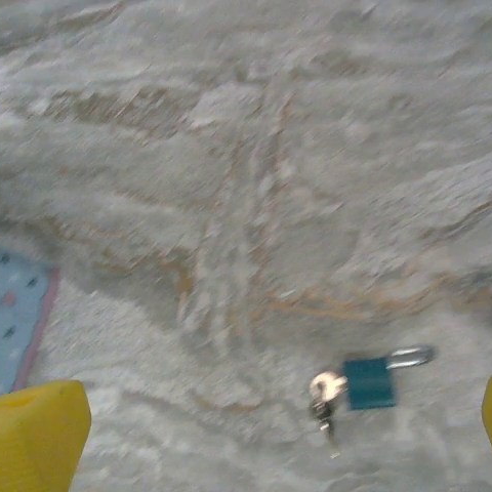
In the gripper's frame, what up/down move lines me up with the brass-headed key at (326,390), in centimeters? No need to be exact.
down by 9 cm
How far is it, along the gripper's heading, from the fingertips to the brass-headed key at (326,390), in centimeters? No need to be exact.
9 cm
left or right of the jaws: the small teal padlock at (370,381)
right
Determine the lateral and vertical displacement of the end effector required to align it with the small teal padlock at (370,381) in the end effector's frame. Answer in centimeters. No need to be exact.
right by 4 cm; down by 8 cm
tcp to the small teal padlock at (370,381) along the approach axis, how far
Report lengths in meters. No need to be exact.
0.08 m
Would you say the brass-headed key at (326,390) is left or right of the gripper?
right
